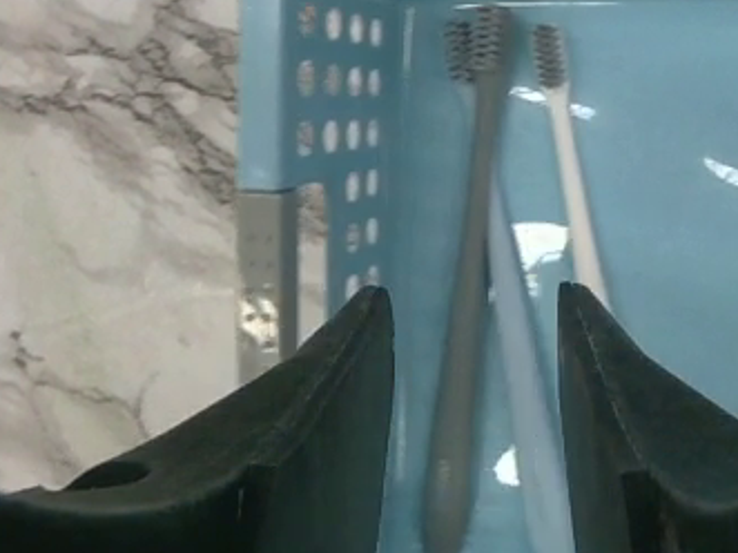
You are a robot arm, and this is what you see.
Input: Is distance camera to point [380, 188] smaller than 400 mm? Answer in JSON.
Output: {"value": true}
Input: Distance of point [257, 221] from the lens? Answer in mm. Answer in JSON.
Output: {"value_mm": 211}
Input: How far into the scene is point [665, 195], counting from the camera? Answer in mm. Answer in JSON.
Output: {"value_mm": 259}
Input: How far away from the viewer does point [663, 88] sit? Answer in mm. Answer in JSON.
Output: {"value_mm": 253}
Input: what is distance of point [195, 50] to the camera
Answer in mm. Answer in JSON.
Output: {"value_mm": 300}
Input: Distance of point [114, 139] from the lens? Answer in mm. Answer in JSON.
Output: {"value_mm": 315}
